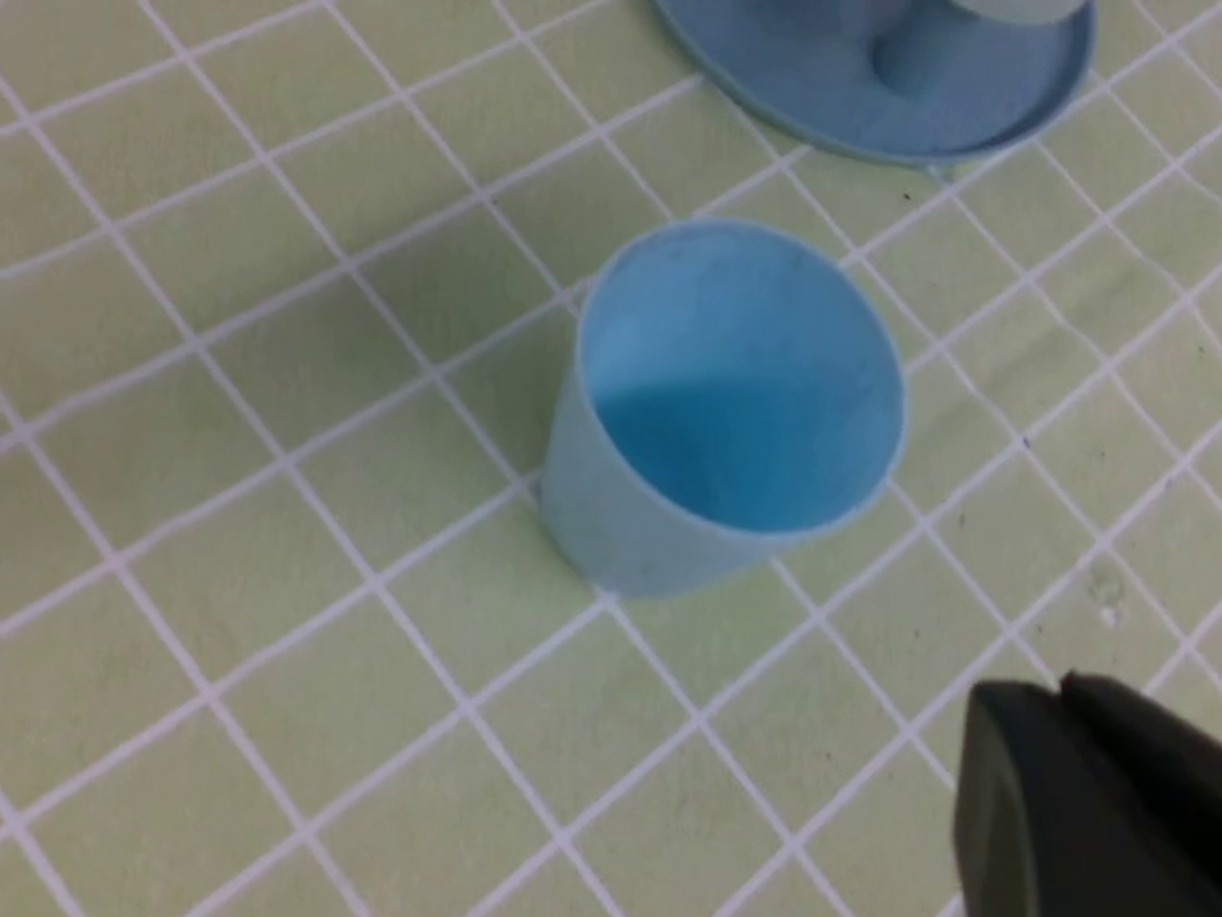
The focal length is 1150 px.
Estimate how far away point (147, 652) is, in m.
0.296
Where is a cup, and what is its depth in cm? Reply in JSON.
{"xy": [728, 425], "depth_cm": 33.3}
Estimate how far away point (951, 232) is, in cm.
42.8
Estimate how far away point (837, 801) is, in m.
0.333
